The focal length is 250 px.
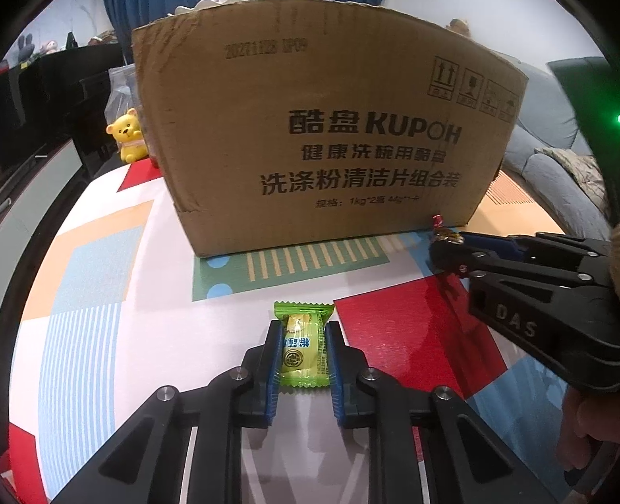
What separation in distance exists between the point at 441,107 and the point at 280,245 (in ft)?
0.450

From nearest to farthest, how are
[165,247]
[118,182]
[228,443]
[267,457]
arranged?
[228,443], [267,457], [165,247], [118,182]

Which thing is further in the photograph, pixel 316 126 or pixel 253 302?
pixel 253 302

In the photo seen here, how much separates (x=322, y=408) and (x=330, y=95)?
0.152 meters

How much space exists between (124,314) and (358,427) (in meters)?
0.164

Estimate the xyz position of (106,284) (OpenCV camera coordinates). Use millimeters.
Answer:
(-168, 24, 149)

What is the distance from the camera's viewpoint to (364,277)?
160 mm

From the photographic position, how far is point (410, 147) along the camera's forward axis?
0.125m

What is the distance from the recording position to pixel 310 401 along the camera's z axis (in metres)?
0.107

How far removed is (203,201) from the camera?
0.126 m

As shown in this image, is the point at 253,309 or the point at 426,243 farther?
the point at 426,243

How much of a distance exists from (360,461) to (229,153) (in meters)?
0.165

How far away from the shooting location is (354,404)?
0.066 metres

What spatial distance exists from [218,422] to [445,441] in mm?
64

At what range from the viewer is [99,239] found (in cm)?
18.4

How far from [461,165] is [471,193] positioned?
0.117 feet

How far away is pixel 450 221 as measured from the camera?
0.607 ft

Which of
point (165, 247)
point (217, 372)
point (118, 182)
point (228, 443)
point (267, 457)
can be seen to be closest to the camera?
point (228, 443)

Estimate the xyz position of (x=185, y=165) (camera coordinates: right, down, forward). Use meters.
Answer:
(-0.062, -0.045, 0.107)

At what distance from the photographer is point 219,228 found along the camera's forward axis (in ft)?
0.470

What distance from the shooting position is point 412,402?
0.065 m

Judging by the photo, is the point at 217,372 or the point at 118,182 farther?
the point at 118,182

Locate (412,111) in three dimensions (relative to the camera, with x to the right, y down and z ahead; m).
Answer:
(0.055, -0.076, 0.107)
